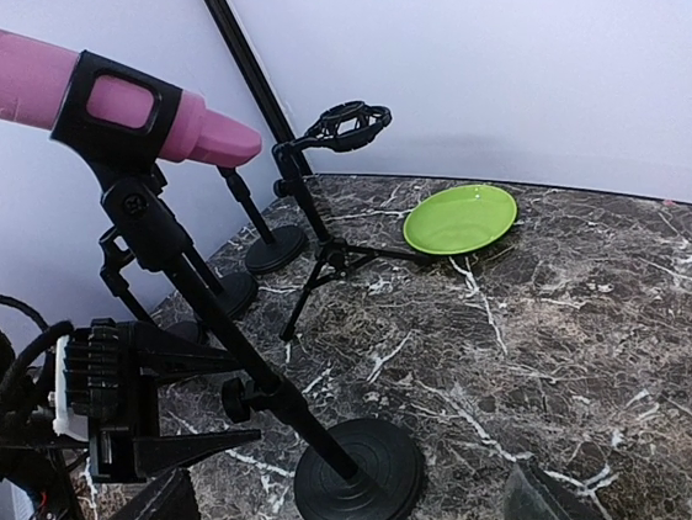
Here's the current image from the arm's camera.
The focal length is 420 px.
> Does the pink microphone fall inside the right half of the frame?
No.
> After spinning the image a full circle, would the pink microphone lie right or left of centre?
Left.
